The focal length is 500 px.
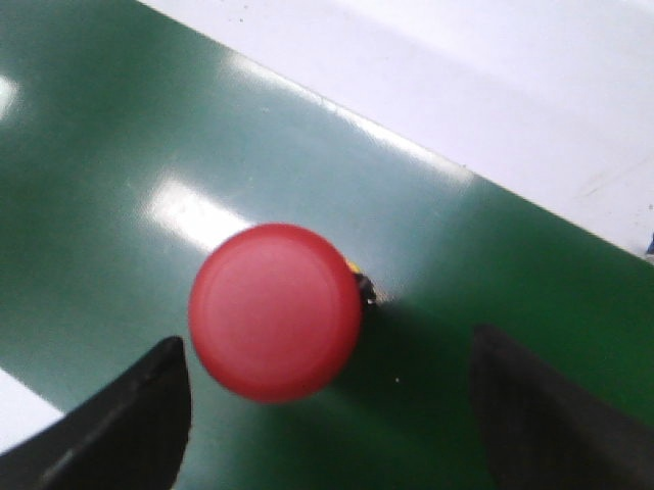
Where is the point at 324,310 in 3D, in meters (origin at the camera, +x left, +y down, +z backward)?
(0.000, 0.015, -0.095)

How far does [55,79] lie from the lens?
0.21m

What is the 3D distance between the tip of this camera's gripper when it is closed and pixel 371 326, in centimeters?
6.2

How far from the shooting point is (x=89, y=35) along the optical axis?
0.688 feet

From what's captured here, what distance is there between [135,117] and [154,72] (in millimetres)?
20

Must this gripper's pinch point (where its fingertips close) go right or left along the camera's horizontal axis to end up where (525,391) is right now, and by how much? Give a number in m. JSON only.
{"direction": "right", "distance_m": 0.032}

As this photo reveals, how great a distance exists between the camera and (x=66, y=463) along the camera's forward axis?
68 millimetres

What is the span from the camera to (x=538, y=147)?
0.833 ft

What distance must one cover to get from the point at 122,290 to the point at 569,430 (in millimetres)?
159

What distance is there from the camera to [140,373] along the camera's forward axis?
0.10 metres

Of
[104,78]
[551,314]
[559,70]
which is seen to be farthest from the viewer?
[559,70]

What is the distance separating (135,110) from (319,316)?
5.69 inches

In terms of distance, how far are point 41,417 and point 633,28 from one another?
361 mm

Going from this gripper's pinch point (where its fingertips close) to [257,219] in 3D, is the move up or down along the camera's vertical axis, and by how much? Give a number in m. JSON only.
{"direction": "up", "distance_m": 0.037}

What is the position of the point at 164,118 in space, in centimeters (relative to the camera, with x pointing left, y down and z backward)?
(6.3, -4.5, -19.9)

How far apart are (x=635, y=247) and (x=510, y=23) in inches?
5.13

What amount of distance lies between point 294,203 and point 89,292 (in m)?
0.08

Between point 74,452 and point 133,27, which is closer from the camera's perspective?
point 74,452

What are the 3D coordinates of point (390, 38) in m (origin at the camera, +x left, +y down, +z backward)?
(-0.036, -0.105, -0.273)

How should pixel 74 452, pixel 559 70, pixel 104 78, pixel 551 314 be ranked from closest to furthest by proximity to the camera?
pixel 74 452
pixel 551 314
pixel 104 78
pixel 559 70

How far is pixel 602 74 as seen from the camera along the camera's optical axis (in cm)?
25.9

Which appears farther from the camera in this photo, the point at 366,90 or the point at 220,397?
the point at 366,90

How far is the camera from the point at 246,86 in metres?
0.20

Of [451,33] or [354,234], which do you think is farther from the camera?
[451,33]

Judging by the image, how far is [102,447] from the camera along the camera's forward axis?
2.93 inches

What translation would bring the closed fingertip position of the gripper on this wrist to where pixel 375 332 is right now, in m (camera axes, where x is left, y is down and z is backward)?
(-0.015, 0.003, -0.060)

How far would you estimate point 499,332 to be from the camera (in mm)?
110
